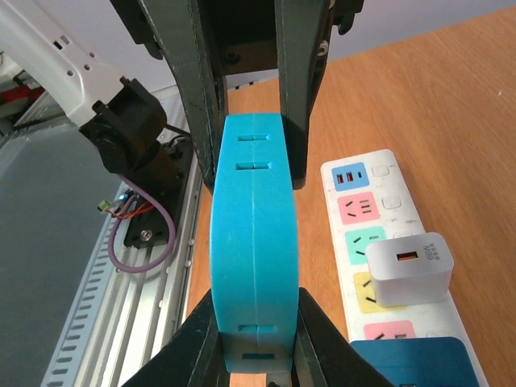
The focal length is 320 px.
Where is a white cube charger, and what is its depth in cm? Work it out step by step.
Position in the image: (407, 270)
Edges: (372, 278), (453, 263)
Apparent size = √((453 - 372)² + (278 - 263)²) = 82 px
Real size ≈ 4.9 cm
Depth = focal length · real size / apparent size = 320 · 4.9 / 82 = 19.1 cm
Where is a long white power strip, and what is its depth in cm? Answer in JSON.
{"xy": [391, 201], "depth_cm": 29.5}
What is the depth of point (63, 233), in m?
0.475
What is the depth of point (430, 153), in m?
0.355
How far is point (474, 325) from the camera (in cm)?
23.7
